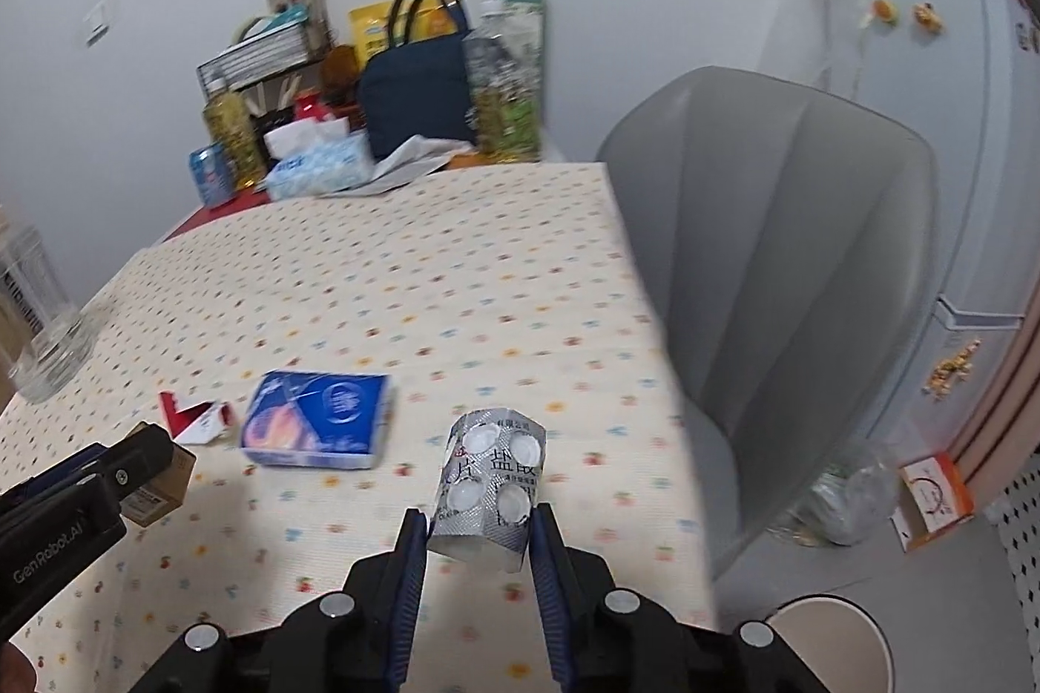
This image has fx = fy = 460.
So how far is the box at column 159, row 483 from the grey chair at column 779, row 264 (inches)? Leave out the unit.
23.1

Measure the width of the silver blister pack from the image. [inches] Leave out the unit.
1.1

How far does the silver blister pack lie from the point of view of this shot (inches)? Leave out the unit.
4.8

